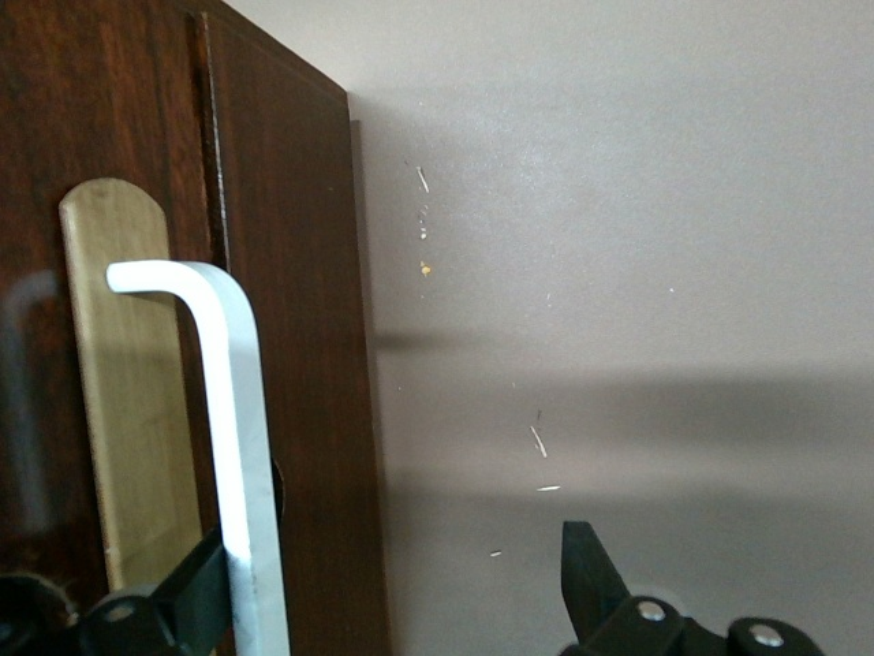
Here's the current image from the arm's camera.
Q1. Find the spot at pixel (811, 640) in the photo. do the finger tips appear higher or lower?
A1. higher

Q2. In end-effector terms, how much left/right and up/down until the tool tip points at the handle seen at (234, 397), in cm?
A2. 3.9 left / 5.1 up

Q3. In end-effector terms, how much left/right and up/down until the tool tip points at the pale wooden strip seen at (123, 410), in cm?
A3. 7.0 left / 4.6 up

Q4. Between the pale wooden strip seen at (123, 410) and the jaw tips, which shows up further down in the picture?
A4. the jaw tips

